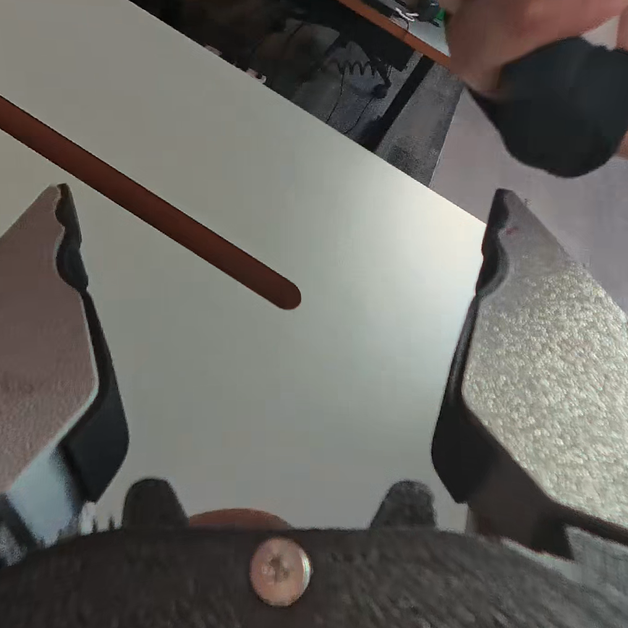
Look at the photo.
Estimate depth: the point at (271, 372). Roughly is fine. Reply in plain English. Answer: Relative to the camera, the point at (271, 372) sits at a depth of 0.26 meters.
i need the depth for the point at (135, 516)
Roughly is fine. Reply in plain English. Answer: The point at (135, 516) sits 0.06 meters from the camera.
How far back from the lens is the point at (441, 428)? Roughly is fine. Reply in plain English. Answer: Looking through the camera, the point at (441, 428) is about 0.08 meters away.
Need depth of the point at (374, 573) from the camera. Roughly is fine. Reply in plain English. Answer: The point at (374, 573) is at a depth of 0.06 meters.
